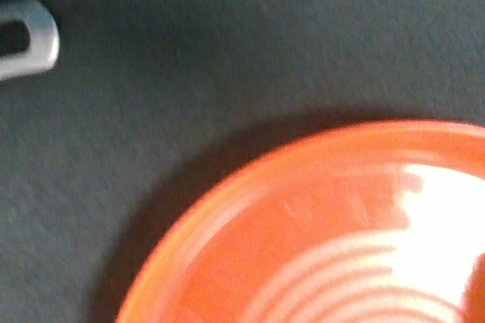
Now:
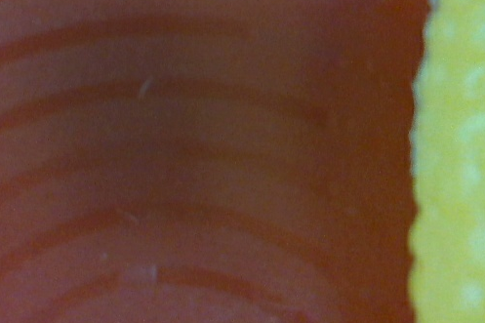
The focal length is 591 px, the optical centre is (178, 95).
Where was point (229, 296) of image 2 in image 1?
out of view
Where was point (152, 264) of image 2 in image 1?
out of view
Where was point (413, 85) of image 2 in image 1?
out of view
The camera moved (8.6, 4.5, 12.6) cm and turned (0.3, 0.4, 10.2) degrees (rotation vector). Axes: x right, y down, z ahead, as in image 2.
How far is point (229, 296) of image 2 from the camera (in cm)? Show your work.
Match in image 1: out of view, so can't triangulate
Depth by eye ~ 6.5 cm
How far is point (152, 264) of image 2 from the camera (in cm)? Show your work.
Match in image 1: out of view, so can't triangulate
Depth by eye ~ 6.5 cm
